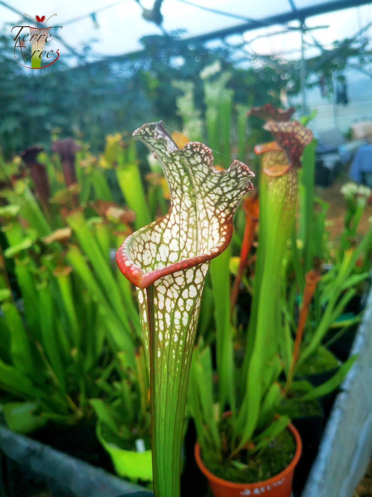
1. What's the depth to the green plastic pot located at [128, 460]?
55.3 centimetres
